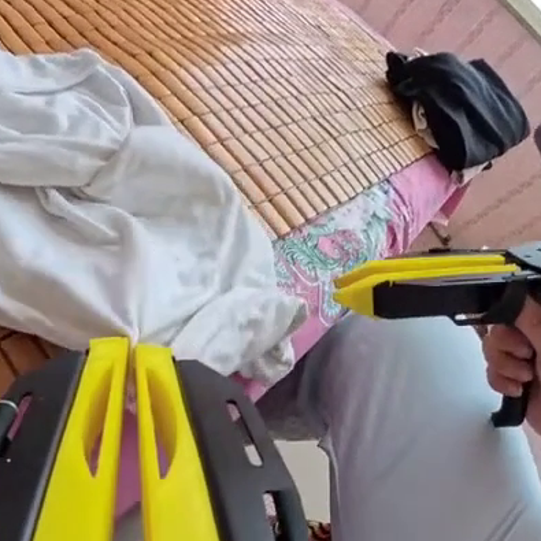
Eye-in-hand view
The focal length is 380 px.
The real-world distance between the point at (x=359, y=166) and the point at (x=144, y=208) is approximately 36.7cm.
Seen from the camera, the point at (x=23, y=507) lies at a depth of 5.2cm.
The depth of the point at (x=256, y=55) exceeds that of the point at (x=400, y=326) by 15.9cm.
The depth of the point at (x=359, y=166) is 56.3cm.
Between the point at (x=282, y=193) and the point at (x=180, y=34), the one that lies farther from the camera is the point at (x=180, y=34).
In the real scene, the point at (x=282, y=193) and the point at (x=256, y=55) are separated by 30.0cm, point to point.
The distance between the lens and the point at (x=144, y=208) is 29.5cm.
